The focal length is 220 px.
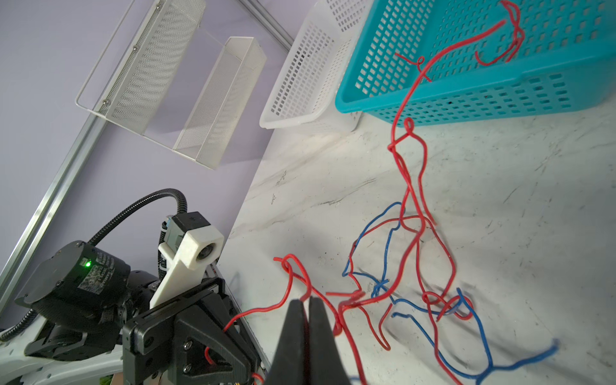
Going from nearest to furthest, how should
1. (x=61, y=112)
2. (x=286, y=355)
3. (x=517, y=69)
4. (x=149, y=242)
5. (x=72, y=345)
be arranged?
(x=286, y=355), (x=517, y=69), (x=72, y=345), (x=61, y=112), (x=149, y=242)

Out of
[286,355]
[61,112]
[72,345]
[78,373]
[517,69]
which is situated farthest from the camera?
[61,112]

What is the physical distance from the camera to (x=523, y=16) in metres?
0.255

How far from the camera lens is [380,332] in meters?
0.248

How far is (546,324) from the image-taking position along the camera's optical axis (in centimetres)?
16.5

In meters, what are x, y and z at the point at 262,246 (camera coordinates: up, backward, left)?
(-0.130, -0.500, 0.096)

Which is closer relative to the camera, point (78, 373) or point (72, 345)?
point (72, 345)

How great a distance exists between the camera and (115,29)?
509 millimetres

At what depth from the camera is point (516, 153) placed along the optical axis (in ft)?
0.713

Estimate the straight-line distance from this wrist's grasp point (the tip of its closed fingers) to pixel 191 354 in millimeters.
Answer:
173

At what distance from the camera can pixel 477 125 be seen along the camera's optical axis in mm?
255

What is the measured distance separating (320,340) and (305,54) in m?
0.611

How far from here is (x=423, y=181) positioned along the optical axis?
278 millimetres

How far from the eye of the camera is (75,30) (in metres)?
0.478

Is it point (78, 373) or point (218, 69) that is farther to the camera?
point (218, 69)

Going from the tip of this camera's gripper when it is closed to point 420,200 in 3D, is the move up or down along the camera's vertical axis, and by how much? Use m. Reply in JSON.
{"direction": "up", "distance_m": 0.034}

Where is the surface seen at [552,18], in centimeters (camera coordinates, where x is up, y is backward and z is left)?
(16.8, -23.2, -26.7)

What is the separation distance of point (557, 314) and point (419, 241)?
0.111 meters

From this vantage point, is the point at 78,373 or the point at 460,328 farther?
the point at 78,373

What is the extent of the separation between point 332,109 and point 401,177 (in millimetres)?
140

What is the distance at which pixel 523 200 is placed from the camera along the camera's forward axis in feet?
0.658

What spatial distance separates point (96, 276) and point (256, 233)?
0.345 metres

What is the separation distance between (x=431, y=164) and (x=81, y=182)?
0.724 meters

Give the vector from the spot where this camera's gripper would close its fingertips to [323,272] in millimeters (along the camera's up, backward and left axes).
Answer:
(-77, -248, -32)

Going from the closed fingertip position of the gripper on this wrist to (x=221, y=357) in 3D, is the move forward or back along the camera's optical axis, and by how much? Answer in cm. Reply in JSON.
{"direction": "forward", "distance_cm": 10.8}

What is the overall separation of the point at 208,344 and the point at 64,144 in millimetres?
591

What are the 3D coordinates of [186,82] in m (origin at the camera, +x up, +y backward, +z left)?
(0.265, -0.593, 0.322)
